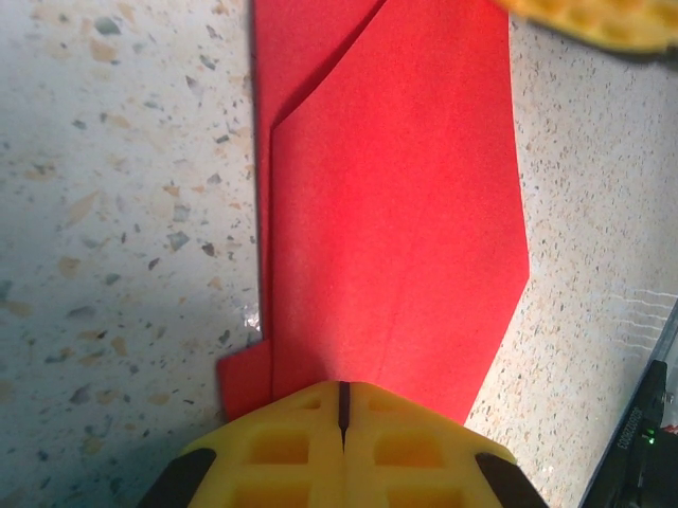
Compute the distance from the fingertips to the paper at pixel (403,212).
A: 4.9 centimeters
B: 2.6 centimeters
A
